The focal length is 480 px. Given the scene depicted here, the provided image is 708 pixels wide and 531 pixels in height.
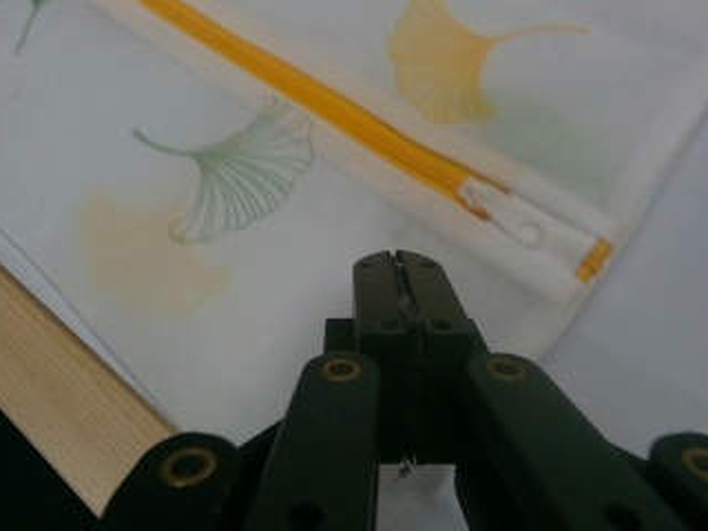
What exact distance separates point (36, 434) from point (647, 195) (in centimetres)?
18.7

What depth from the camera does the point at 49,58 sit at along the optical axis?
175 millimetres

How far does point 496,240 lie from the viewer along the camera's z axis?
12.7 centimetres

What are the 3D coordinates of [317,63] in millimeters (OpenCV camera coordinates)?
(-12, -67, 158)

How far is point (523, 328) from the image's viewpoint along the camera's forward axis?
11.8 cm

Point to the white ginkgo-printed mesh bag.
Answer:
[251,167]

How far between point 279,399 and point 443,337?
5.5cm

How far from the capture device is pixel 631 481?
47mm

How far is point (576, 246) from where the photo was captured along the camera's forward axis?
0.402ft

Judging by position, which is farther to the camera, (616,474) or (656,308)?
(656,308)

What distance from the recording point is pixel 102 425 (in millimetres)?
141

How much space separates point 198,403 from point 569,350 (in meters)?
0.095

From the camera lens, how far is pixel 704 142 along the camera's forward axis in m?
0.131

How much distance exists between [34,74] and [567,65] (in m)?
0.184

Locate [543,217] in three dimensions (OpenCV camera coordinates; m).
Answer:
(0.050, -0.012, 0.126)

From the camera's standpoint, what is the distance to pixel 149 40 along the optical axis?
170 mm

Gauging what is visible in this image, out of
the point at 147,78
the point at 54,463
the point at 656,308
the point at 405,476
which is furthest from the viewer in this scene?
the point at 147,78

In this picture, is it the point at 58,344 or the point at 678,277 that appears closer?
the point at 678,277
